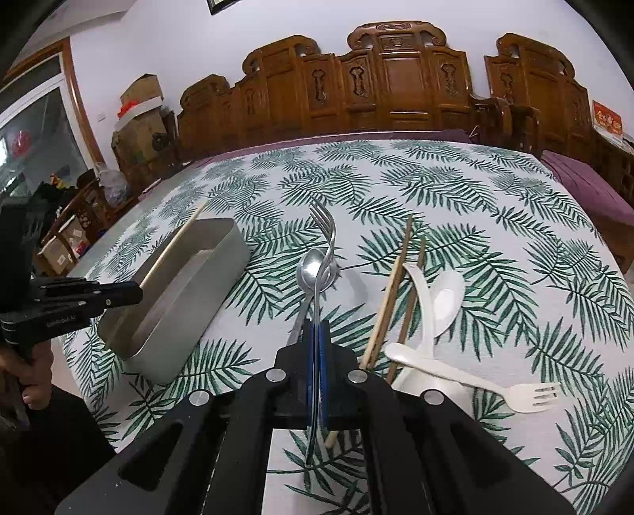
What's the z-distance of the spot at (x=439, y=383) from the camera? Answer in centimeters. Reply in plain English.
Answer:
The distance from the camera to the spot at (x=439, y=383) is 14.7 centimeters.
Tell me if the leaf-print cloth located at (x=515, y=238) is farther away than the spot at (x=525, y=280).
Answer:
yes
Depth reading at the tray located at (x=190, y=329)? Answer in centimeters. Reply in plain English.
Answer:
The tray located at (x=190, y=329) is at a depth of 21.5 centimeters.
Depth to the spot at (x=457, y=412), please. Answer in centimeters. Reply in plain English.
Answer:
The camera is separated from the spot at (x=457, y=412) by 5.5 centimeters.
